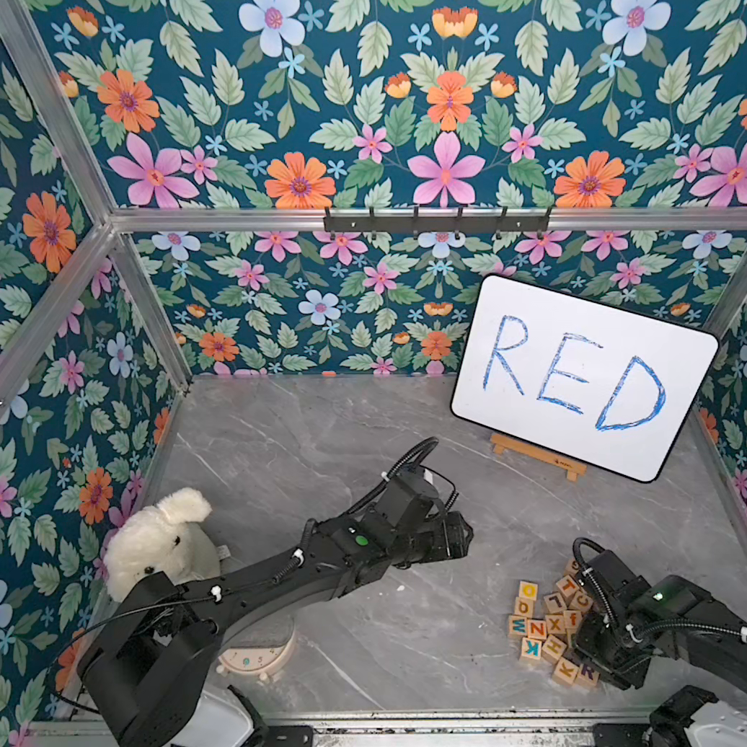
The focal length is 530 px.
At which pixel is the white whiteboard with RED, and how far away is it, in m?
(619, 406), 0.951 m
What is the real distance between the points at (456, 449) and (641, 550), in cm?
39.5
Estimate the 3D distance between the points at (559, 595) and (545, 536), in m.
0.125
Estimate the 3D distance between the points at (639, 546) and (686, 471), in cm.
22.1
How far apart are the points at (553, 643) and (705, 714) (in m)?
0.230
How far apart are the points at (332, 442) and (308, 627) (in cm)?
38.2
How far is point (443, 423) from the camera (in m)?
1.144
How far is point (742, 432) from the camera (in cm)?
108.1
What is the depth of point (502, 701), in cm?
80.3
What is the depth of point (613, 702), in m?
0.800
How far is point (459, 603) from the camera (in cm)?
89.6
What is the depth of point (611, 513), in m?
1.011
